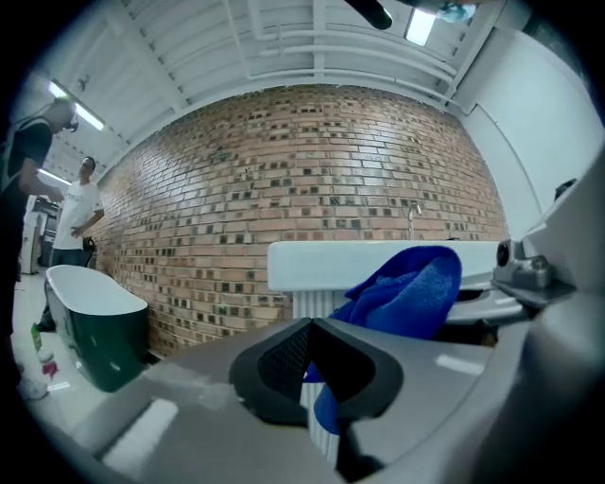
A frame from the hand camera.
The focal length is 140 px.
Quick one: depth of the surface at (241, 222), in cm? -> approx. 68.1 centimetres
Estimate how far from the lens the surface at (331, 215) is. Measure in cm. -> approx. 66.5 centimetres
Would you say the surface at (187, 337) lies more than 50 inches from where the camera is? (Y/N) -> N
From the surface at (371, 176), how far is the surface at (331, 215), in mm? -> approx. 328 millimetres
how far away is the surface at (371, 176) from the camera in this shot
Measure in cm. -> approx. 69.1 centimetres
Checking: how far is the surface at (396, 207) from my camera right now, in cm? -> approx. 65.8 centimetres
